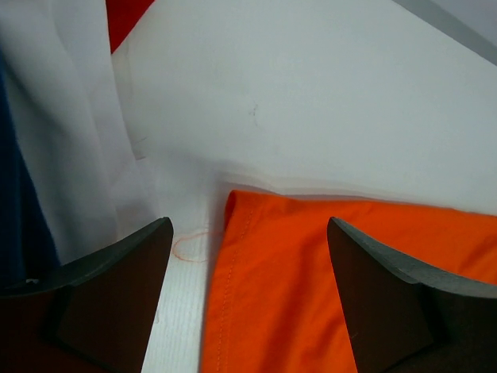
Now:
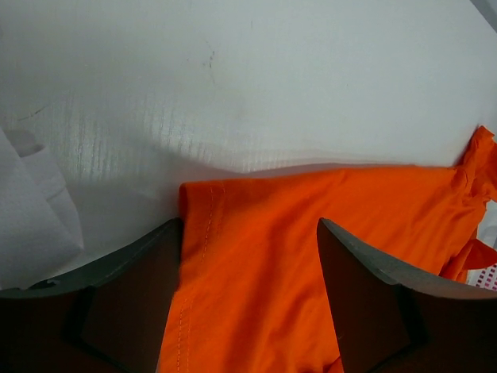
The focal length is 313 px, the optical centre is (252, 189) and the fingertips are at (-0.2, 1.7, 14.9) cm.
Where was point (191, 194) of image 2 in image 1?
[238, 197]
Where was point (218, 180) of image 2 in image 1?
[257, 193]
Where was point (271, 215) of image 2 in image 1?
[301, 232]
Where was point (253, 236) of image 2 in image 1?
[285, 248]
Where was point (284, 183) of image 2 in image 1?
[313, 205]
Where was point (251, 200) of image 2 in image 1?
[283, 214]
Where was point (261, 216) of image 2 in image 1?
[292, 231]
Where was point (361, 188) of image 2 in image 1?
[391, 222]
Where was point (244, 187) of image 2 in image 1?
[278, 203]
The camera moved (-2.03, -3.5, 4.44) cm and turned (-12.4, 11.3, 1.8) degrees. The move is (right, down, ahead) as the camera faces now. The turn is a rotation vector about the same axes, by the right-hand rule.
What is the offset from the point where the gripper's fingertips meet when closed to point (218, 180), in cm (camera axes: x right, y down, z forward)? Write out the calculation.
In image 1: (257, 193)
Lens distortion: small
Without the rotation = (257, 193) rotated by (12.4, -11.3, -1.8) degrees = (193, 124)
Shift in y = 124 - 180 = -56 px
Pixels from centre = 124 - 189 = -65 px
Depth = (focal length · move down - pixels from centre · move ahead) / shift = (313 · (-3.5) - (-65) · 4.44) / (-56) = (-1095.5 - (-288.6)) / (-56) = -806.9 / (-56) = 14.4 cm
Right of the camera = (x - centre x) · depth / focal length = (218 - 252) · 14.4 / 313 = -1.6 cm
Down from the camera = (y - centre y) · depth / focal length = (180 - 189) · 14.4 / 313 = -0.4 cm
Offset = (right, down, depth) - fingertips = (-1.6, -0.4, 14.4) - (-0.2, 1.7, 14.9) = (-1.4, -2.1, -0.5) cm
Between the fingers? maybe
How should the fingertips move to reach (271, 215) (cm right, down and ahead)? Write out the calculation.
In image 1: (301, 232)
Lens distortion: small
Without the rotation = (301, 232) rotated by (12.4, -11.3, -1.8) degrees = (239, 163)
Shift in y = 163 - 215 = -52 px
Pixels from centre = 163 - 189 = -26 px
Depth = (focal length · move down - pixels from centre · move ahead) / shift = (313 · (-3.5) - (-26) · 4.44) / (-52) = (-1095.5 - (-115.44)) / (-52) = -980.06 / (-52) = 18.8 cm
Right of the camera = (x - centre x) · depth / focal length = (271 - 252) · 18.8 / 313 = 1.1 cm
Down from the camera = (y - centre y) · depth / focal length = (215 - 189) · 18.8 / 313 = 1.6 cm
Offset = (right, down, depth) - fingertips = (1.1, 1.6, 18.8) - (-0.2, 1.7, 14.9) = (1.3, -0.1, 3.9) cm
Between the fingers? no
